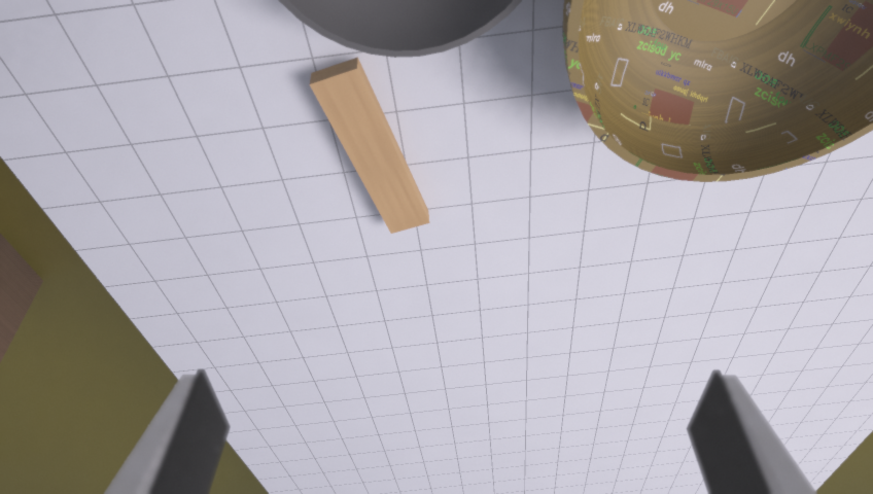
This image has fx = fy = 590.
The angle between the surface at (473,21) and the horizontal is 64°.
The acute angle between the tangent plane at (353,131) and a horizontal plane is 0°.
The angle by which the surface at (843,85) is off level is 56°.
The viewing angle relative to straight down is 46°.
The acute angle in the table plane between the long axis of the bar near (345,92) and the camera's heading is 14°.
